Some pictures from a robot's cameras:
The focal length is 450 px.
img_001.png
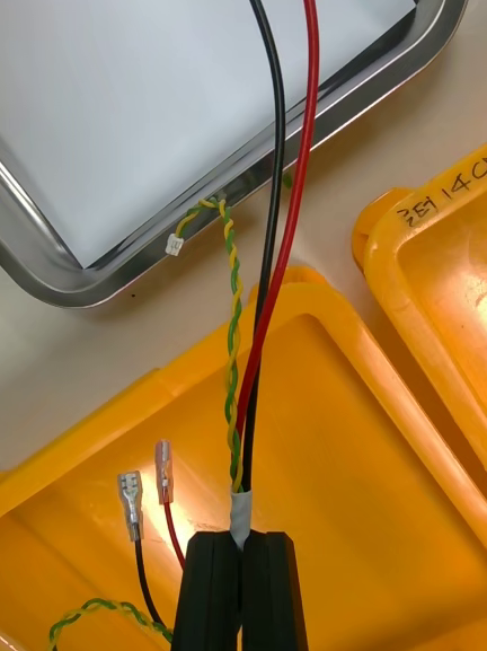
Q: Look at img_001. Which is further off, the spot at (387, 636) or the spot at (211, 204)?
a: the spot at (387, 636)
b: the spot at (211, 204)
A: a: the spot at (387, 636)
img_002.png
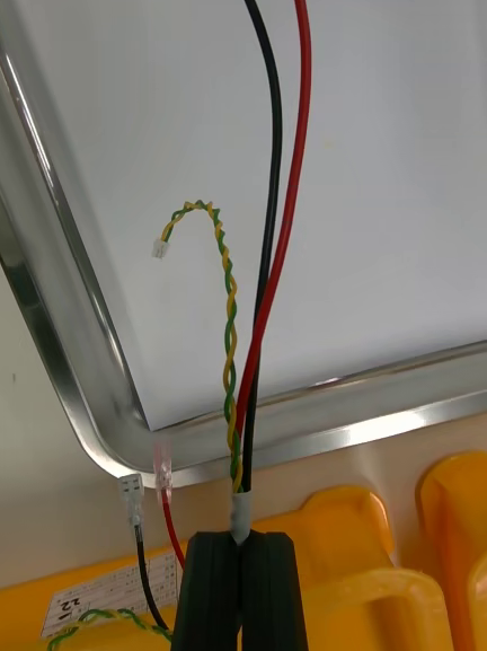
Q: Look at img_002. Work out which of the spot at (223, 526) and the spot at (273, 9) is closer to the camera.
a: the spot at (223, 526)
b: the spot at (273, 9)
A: b: the spot at (273, 9)
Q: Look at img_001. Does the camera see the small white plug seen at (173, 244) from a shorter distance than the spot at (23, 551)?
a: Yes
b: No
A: a: Yes
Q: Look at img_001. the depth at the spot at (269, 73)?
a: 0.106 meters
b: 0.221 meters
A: b: 0.221 meters
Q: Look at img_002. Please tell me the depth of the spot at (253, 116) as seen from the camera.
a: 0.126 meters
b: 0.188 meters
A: b: 0.188 meters
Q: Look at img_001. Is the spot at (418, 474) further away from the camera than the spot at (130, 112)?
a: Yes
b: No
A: a: Yes
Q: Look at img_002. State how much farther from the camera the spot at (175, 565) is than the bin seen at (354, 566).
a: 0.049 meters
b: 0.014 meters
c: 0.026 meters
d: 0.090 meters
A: a: 0.049 meters
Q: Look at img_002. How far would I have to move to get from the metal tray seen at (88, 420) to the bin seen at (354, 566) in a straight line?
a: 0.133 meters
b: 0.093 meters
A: a: 0.133 meters
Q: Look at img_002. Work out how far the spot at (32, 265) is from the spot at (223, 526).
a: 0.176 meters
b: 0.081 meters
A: a: 0.176 meters
